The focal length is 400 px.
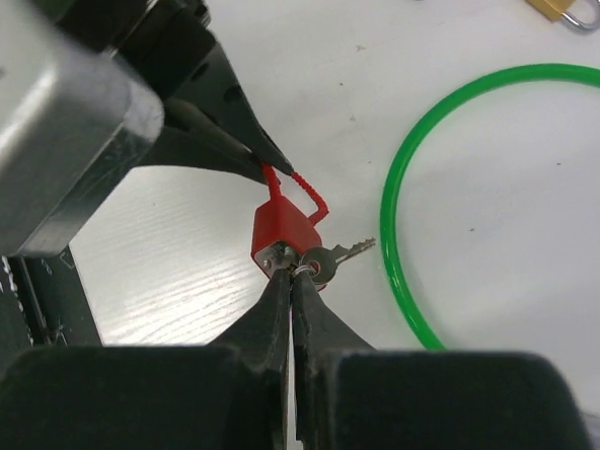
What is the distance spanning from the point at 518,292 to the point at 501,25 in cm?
22.2

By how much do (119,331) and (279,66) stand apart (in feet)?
0.78

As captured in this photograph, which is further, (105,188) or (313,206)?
(313,206)

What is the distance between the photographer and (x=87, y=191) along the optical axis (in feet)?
0.23

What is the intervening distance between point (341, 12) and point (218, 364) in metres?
0.35

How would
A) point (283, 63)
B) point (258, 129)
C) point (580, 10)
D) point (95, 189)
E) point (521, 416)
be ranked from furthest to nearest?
point (580, 10), point (283, 63), point (258, 129), point (95, 189), point (521, 416)

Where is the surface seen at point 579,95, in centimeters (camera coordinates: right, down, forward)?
(23.4, -10.8, 33.4)

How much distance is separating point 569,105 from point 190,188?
12.49 inches

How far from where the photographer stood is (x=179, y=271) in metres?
0.29

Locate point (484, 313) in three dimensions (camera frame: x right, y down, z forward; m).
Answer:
(0.143, 0.068, 0.305)

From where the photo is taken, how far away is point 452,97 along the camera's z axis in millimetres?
315

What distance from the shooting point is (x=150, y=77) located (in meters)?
0.11

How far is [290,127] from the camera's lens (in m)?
0.31

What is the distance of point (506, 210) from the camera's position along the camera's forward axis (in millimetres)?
317

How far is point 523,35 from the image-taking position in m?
0.34

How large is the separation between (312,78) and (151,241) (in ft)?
0.59

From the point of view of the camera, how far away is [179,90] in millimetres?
120

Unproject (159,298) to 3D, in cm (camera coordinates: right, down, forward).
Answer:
(-10.3, 5.4, 28.9)

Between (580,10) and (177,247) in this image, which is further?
(580,10)

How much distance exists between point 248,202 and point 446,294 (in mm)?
167

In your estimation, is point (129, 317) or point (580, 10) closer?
point (129, 317)

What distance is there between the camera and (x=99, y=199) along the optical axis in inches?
2.88

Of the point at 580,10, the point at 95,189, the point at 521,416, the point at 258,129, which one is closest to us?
the point at 521,416
